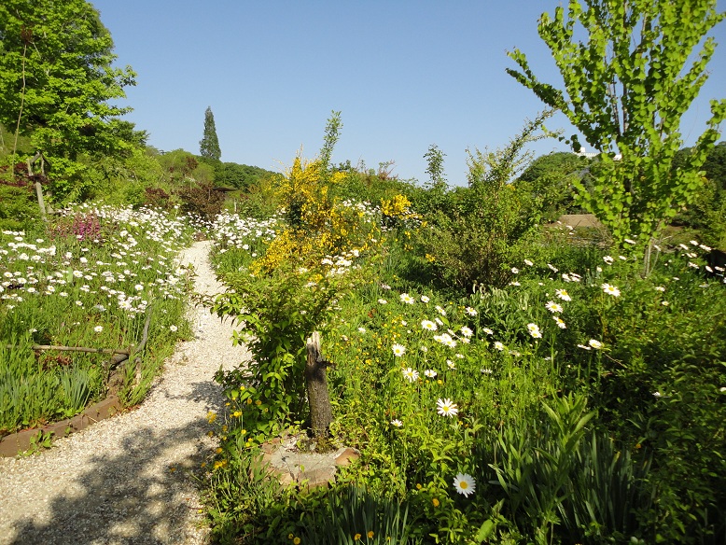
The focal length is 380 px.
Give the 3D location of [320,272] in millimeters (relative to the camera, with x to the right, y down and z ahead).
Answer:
(-406, 4, 3645)

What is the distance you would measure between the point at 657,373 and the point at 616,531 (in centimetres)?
183

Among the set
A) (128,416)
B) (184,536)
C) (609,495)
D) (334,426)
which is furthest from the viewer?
(128,416)

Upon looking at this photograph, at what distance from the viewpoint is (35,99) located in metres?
9.74

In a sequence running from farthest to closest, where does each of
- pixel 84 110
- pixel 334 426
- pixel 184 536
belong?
1. pixel 84 110
2. pixel 334 426
3. pixel 184 536

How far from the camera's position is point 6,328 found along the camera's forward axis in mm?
3646

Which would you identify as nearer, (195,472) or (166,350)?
(195,472)

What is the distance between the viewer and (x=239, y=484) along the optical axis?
2.57 metres

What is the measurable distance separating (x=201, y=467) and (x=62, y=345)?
2.10m

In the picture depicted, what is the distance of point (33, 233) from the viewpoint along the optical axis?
21.6 feet

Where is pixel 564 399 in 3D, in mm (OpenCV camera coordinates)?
(999, 633, 1894)

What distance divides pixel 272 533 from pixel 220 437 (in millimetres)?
1054

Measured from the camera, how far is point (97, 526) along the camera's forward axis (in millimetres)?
2445

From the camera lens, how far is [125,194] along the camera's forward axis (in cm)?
1148

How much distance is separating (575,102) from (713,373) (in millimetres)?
4019

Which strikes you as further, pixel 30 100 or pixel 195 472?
pixel 30 100

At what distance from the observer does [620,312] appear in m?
3.63

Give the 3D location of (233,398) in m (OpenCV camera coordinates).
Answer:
(-0.90, 0.87, 2.64)

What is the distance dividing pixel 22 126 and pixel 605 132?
14131 millimetres

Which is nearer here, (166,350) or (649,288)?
(649,288)

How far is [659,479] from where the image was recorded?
1605 millimetres

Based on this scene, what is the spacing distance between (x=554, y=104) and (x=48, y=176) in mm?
12674

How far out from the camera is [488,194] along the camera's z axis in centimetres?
602
